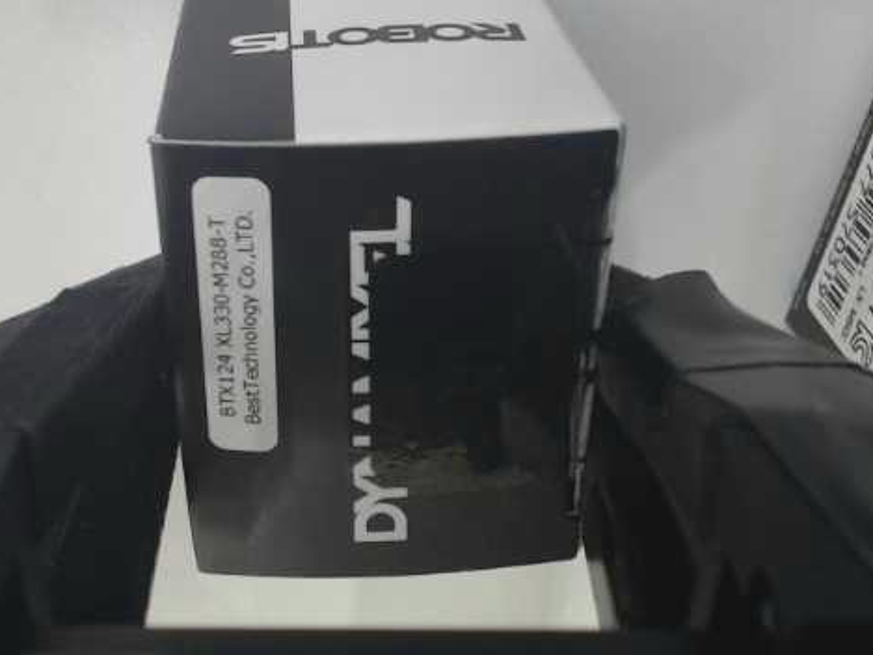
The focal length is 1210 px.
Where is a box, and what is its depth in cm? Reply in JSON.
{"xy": [384, 155], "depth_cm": 11.7}
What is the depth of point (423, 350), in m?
0.129
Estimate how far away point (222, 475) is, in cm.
13.8
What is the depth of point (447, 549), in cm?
14.3
